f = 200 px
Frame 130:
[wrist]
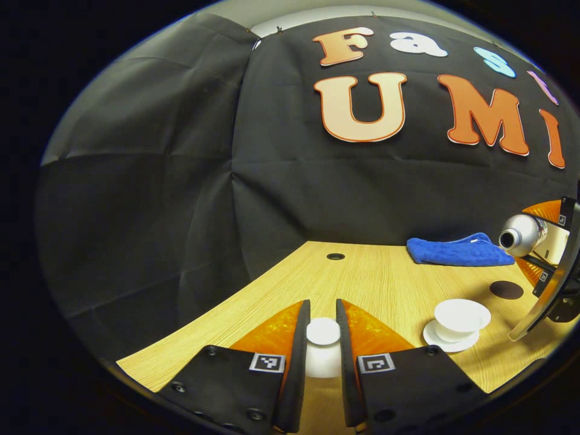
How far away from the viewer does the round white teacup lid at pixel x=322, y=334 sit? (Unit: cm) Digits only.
9.3
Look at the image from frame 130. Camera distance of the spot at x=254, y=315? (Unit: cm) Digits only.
28.4
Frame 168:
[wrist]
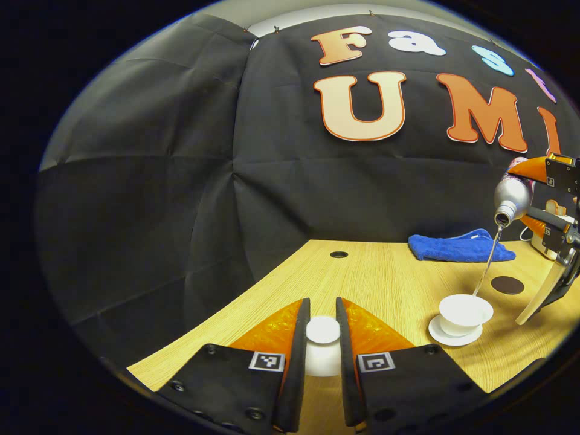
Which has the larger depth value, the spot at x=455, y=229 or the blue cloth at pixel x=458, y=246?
spot at x=455, y=229
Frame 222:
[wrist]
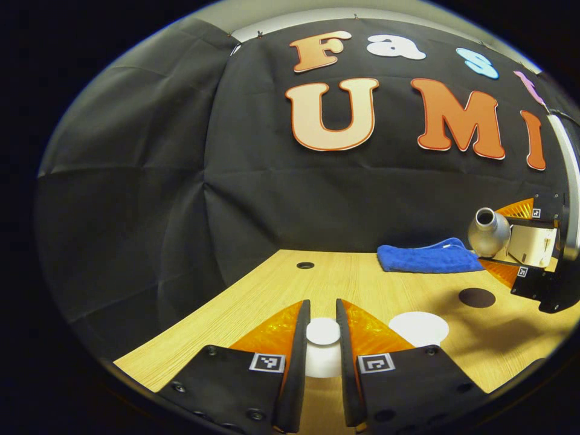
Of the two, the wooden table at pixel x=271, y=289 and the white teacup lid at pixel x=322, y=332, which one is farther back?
wooden table
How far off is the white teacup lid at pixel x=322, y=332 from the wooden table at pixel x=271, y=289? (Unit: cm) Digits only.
36.9
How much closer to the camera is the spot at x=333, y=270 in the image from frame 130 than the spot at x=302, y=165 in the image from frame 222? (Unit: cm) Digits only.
15.7
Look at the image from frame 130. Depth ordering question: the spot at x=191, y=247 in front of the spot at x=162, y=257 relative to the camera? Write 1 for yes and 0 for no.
0
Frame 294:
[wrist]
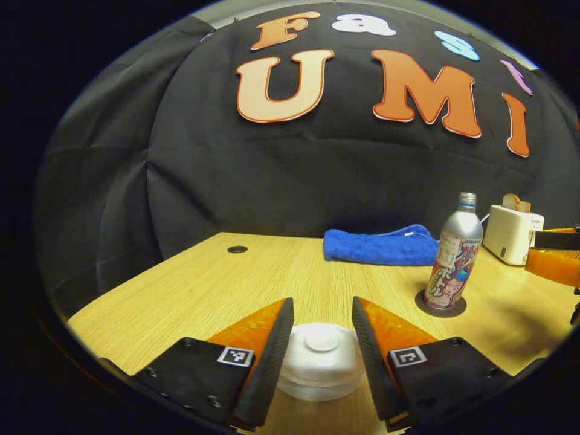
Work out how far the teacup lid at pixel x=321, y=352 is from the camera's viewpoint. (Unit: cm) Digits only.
11.3
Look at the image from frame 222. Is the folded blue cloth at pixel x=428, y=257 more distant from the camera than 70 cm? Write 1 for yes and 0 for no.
0
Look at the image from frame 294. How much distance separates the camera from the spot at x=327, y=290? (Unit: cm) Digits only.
30.9
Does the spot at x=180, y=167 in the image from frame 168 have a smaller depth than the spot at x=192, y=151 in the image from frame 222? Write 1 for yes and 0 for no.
1
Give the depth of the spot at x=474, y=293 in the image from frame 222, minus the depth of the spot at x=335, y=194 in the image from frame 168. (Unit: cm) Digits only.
-40.5
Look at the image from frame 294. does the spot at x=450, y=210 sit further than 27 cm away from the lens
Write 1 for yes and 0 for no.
1
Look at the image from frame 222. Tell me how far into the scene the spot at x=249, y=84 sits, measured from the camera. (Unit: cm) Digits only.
59.1
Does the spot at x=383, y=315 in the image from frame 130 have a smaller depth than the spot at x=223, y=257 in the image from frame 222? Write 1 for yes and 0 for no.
1
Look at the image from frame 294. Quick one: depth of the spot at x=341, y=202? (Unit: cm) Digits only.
55.8
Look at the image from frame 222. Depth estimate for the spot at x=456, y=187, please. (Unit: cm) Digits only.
46.6
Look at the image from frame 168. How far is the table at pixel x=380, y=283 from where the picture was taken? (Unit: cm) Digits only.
37.1
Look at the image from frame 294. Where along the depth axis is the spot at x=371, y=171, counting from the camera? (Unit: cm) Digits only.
50.0
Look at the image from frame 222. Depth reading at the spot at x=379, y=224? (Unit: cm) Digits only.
61.1
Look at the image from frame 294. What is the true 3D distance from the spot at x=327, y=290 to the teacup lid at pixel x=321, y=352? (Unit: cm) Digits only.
20.3
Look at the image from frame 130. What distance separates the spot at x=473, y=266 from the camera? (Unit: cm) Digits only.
33.4
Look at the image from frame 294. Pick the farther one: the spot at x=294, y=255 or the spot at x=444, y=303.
spot at x=294, y=255
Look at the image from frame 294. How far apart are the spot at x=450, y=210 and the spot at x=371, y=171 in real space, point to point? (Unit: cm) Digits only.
29.6
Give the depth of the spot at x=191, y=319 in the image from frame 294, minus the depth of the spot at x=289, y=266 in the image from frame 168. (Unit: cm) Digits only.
-29.9
